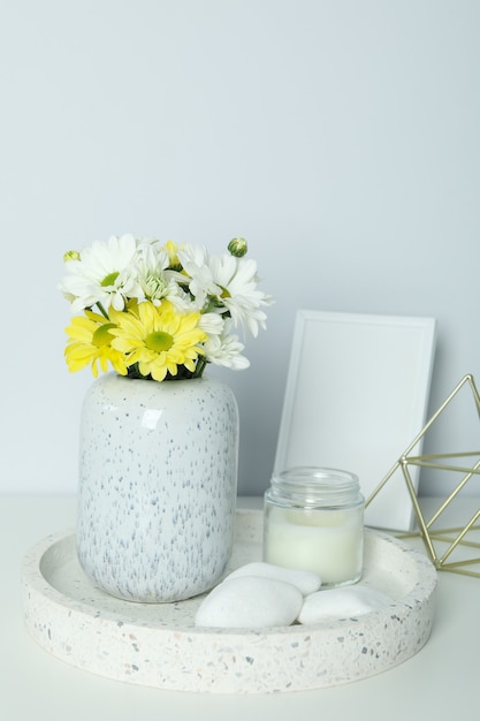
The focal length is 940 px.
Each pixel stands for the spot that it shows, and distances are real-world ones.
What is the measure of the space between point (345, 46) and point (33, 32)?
39 cm

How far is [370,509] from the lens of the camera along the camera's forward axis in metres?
1.11

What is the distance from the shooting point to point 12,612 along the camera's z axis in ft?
2.73

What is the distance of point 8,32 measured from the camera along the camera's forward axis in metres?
1.15

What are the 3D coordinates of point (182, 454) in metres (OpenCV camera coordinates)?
(-0.05, 0.08, 0.81)

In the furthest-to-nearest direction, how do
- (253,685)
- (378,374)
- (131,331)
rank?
(378,374) > (131,331) > (253,685)

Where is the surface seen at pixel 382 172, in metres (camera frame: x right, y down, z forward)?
(0.18, -0.24, 1.21)

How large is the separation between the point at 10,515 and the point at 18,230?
0.35 meters

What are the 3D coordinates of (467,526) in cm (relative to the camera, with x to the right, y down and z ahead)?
(24, 17, 97)

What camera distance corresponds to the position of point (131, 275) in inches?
31.6

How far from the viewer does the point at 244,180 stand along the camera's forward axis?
1199 mm

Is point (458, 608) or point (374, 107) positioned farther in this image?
point (374, 107)

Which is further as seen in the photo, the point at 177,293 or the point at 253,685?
the point at 177,293

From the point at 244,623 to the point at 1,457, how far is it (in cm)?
59

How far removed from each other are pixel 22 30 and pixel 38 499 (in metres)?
0.59

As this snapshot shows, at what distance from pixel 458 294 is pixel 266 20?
0.43 meters

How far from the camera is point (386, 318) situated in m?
1.17

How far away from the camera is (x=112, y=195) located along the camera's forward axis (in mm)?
1185

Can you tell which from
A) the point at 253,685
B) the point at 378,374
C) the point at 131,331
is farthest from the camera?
the point at 378,374

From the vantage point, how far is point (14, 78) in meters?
1.16

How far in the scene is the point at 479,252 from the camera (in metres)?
1.24

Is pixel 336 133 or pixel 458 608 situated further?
pixel 336 133

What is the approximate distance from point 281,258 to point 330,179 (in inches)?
4.7
